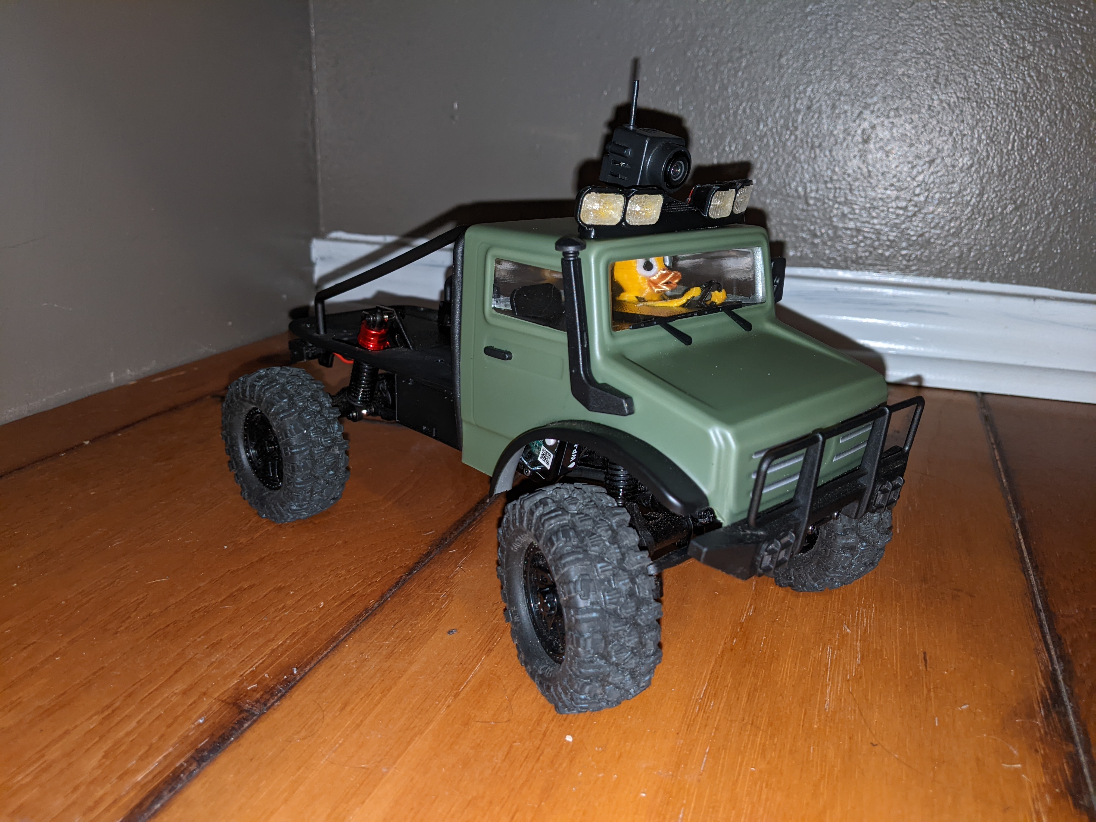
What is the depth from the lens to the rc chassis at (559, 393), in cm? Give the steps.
Opposite edges: (257, 513), (769, 237)
Real size across the view ~ 21.1 cm
Size in pixels = sqrt((769 - 257)**2 + (513 - 237)**2) = 582 px
Focal length ~ 860 px
Distance = focal length * real size / size in pixels = 860 * 21.1 / 582 = 31.2 cm
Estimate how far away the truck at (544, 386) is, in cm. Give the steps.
Opposite edges: (256, 512), (764, 229)
Real size across the view ~ 21.2 cm
Size in pixels = sqrt((764 - 256)**2 + (512 - 229)**2) = 582 px
Distance = focal length * real size / size in pixels = 860 * 21.2 / 582 = 31.3 cm
